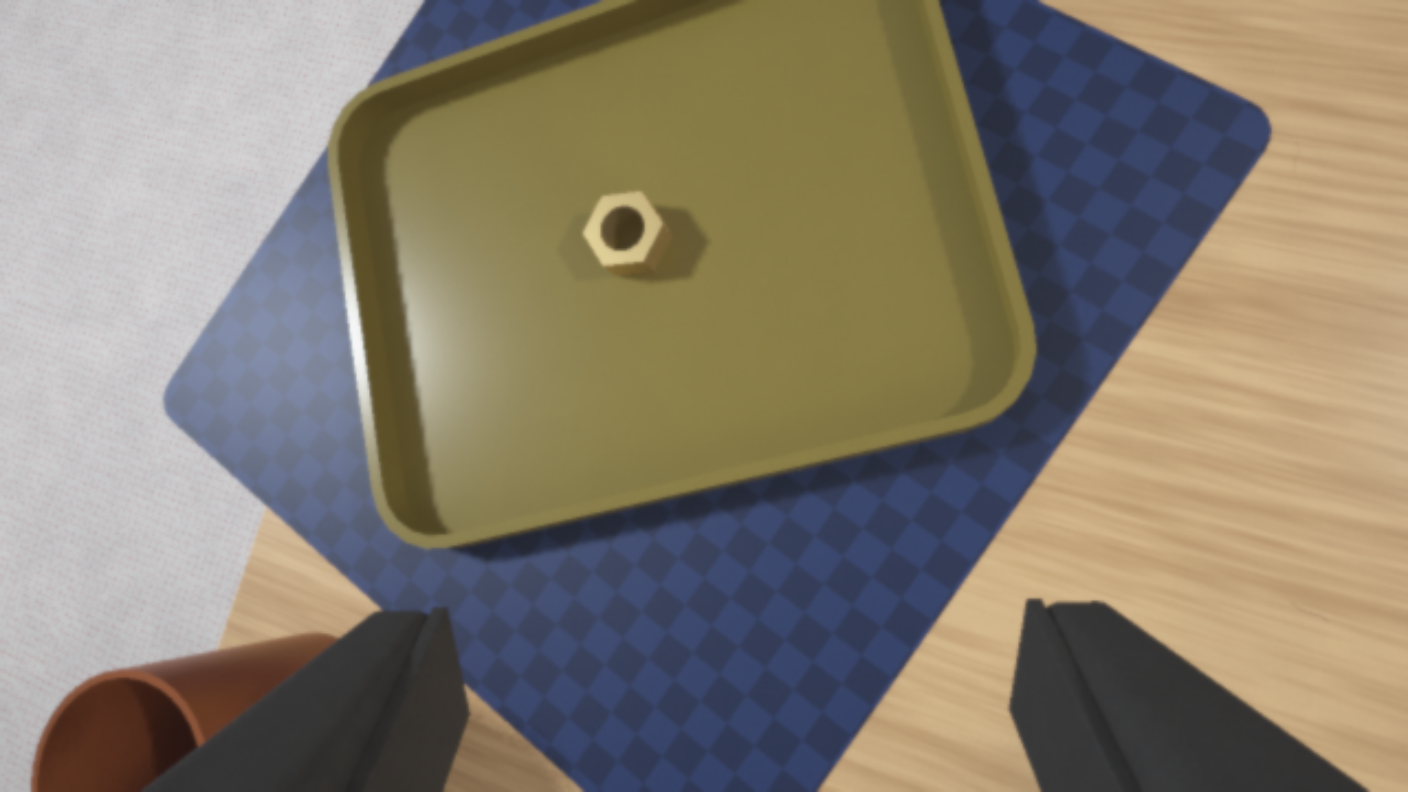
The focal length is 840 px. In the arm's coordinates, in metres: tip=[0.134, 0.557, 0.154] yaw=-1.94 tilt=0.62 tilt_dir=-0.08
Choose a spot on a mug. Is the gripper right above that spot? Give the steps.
Mug: pixel (146, 727)
Spot straight below the gripper: (856, 557)
Error right in the picture ~ -0.292 m
Error up in the picture ~ -0.067 m
Picture right, in the arm's axes = (cos(yaw), sin(yaw)) = (cos(-1.94), sin(-1.94)) = (-0.361, -0.933)
Picture up, in the arm's axes = (-sin(yaw), cos(yaw)) = (0.933, -0.361)
Move = error right * picture right + error up * picture up = -0.292 * (-0.361, -0.933) + (-0.067) * (0.933, -0.361) = (0.043, 0.297) m
New position = tip + move = (0.134, 0.557) + (0.043, 0.297) = (0.177, 0.854) m
Distance to move = sqrt(0.043**2 + 0.297**2) = 0.300 m
Lined up (within 0.02 m)? 0.300 >= 0.02, so no
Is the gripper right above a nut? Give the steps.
Nut: pixel (612, 221)
Spot straight below the gripper: (856, 557)
Error right in the picture ~ -0.102 m
Error up in the picture ~ 0.151 m
Picture right, in the arm's axes = (cos(yaw), sin(yaw)) = (cos(-1.94), sin(-1.94)) = (-0.361, -0.933)
Picture up, in the arm's axes = (-sin(yaw), cos(yaw)) = (0.933, -0.361)
Move = error right * picture right + error up * picture up = -0.102 * (-0.361, -0.933) + 0.151 * (0.933, -0.361) = (0.178, 0.041) m
New position = tip + move = (0.134, 0.557) + (0.178, 0.041) = (0.312, 0.598) m
Distance to move = sqrt(0.178**2 + 0.041**2) = 0.183 m
Lined up (within 0.02 m)? 0.183 >= 0.02, so no
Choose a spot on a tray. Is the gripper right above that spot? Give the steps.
Tray: pixel (753, 293)
Spot straight below the gripper: (856, 557)
Error right in the picture ~ -0.040 m
Error up in the picture ~ 0.115 m
Picture right, in the arm's axes = (cos(yaw), sin(yaw)) = (cos(-1.94), sin(-1.94)) = (-0.361, -0.933)
Picture up, in the arm's axes = (-sin(yaw), cos(yaw)) = (0.933, -0.361)
Move = error right * picture right + error up * picture up = -0.040 * (-0.361, -0.933) + 0.115 * (0.933, -0.361) = (0.122, -0.004) m
New position = tip + move = (0.134, 0.557) + (0.122, -0.004) = (0.256, 0.553) m
Distance to move = sqrt(0.122**2 + (-0.004)**2) = 0.122 m
Lined up (within 0.02 m)? 0.122 >= 0.02, so no
